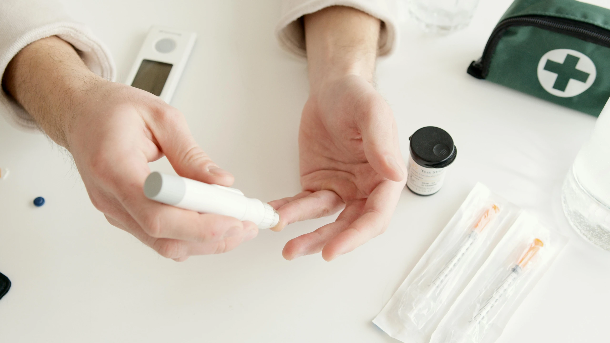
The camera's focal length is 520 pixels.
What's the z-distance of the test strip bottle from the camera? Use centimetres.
35
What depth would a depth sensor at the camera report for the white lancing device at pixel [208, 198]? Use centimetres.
27
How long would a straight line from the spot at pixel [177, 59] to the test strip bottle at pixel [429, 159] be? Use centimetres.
24
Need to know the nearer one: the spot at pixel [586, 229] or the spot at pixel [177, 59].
spot at pixel [586, 229]
